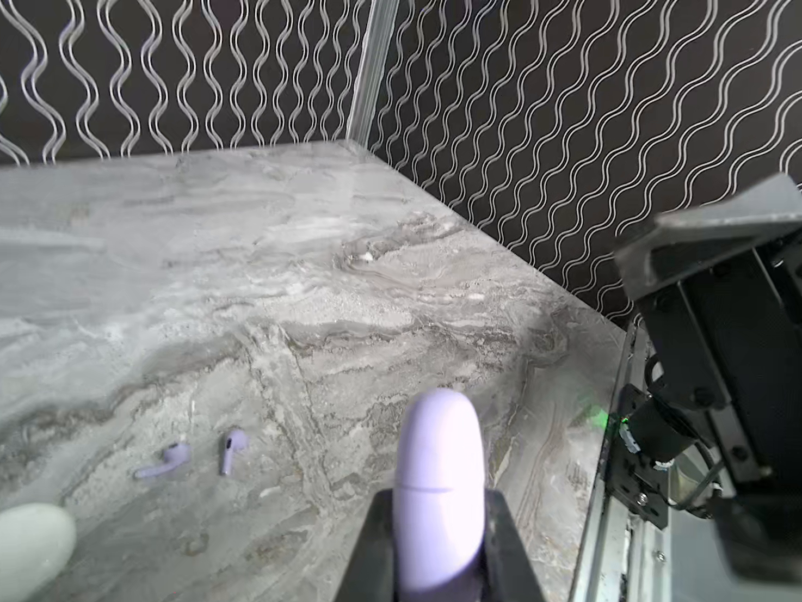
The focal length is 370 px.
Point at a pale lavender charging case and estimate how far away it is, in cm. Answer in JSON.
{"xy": [440, 470], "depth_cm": 7.6}
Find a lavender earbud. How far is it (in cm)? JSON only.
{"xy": [179, 452], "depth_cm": 26.8}
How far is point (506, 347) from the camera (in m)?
0.518
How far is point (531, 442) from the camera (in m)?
0.414
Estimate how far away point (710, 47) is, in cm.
52.1
